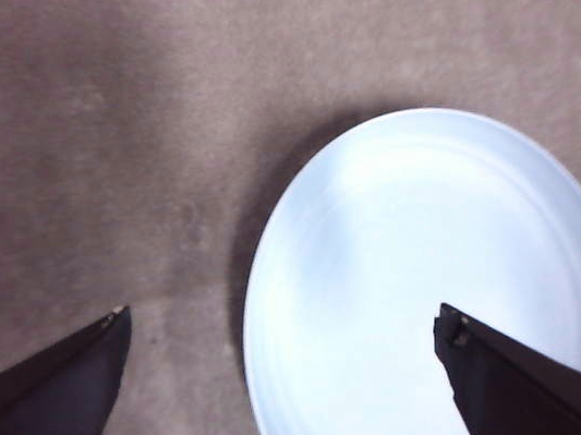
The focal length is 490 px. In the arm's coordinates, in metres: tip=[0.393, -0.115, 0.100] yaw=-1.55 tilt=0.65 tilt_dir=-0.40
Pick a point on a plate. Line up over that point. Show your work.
Plate: pixel (426, 207)
Spot straight below the gripper: (225, 327)
Gap right in the picture ≈ 0.101 m
Gap up in the picture ≈ 0.060 m
Picture right, in the arm's axes = (cos(yaw), sin(yaw)) = (cos(-1.55), sin(-1.55)) = (0.021, -1.000)
Picture up, in the arm's axes = (-sin(yaw), cos(yaw)) = (1.000, 0.021)
Move = gap right × picture right + gap up × picture up = 0.101 × (0.021, -1.000) + 0.060 × (1.000, 0.021) = (0.062, -0.100) m
Goal = tip + move = (0.393, -0.115) + (0.062, -0.100) = (0.455, -0.215) m
Length of the move = √(0.062² + (-0.100)²) = 0.118 m
Already lined up (within 0.02 m)? 0.118 ≥ 0.02, so no
